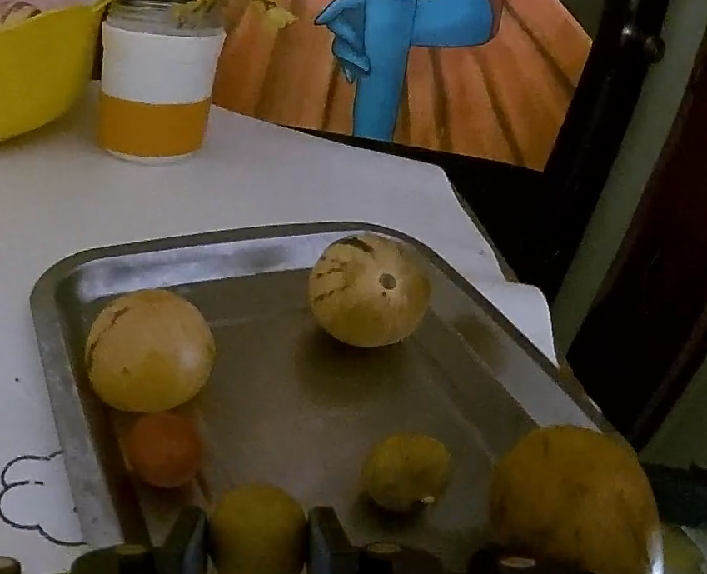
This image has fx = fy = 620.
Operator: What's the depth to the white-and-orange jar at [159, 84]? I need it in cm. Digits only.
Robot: 37.4
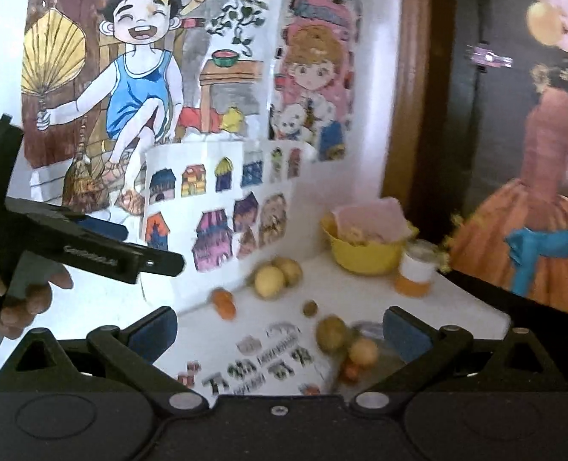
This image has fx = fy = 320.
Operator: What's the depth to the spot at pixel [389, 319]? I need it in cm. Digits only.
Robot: 11.8
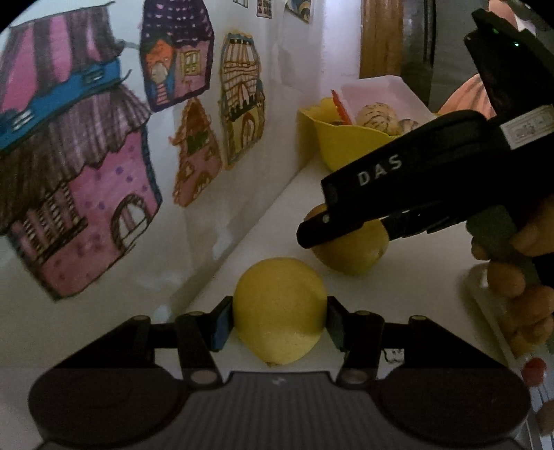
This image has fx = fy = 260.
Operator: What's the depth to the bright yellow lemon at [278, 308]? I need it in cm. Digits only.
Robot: 11.8
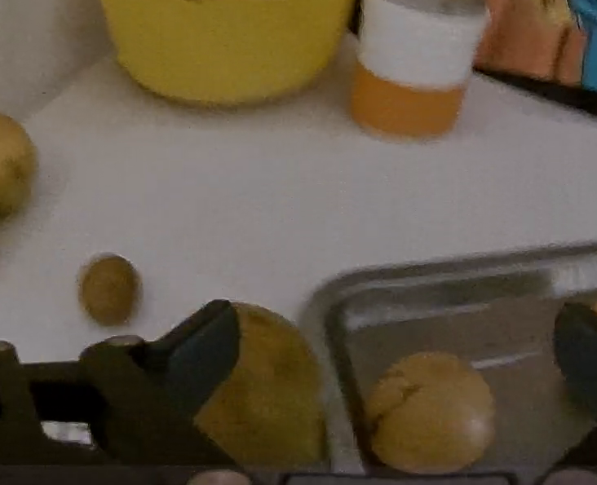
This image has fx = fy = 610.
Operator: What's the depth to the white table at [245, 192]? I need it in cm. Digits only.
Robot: 33.7
